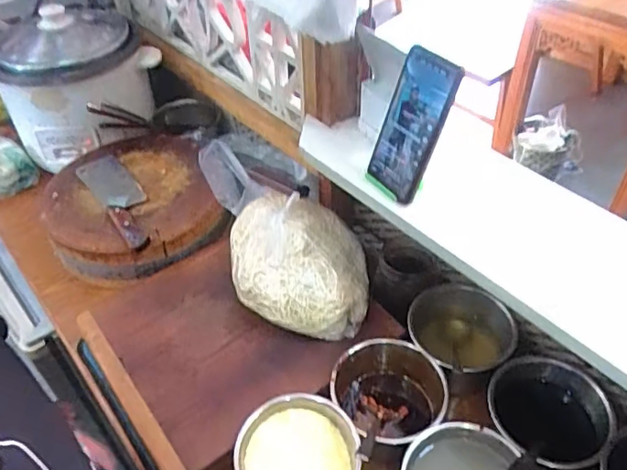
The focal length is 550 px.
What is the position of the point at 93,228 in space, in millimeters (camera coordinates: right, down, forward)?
(-328, -10, 828)

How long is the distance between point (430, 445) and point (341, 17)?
0.473 metres

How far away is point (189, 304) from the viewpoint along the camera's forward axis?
2.589 feet

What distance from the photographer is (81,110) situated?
91.2 cm

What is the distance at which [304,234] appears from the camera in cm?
74.2

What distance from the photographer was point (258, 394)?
26.77 inches

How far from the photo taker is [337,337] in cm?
73.0

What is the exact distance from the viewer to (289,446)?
0.635m

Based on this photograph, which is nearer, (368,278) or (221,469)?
(221,469)

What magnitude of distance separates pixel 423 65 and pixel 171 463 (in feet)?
1.695

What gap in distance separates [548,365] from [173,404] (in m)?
0.450

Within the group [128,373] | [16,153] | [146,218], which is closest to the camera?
[128,373]

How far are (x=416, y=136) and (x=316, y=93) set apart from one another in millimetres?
224

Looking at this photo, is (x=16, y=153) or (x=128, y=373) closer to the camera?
(x=128, y=373)

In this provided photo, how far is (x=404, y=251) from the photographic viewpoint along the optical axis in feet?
2.660

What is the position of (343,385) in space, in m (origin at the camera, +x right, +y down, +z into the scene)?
(0.038, 0.192, 0.706)

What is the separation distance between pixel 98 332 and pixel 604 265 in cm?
64.4

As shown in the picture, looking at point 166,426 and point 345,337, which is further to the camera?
point 345,337

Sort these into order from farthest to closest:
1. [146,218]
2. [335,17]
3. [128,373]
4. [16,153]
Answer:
1. [16,153]
2. [146,218]
3. [128,373]
4. [335,17]

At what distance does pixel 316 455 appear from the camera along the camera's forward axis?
0.628m

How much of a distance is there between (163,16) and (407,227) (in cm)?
68.6

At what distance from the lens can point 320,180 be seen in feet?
2.745

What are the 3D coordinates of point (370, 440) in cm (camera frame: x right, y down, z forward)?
(6.2, 22.4, 60.5)
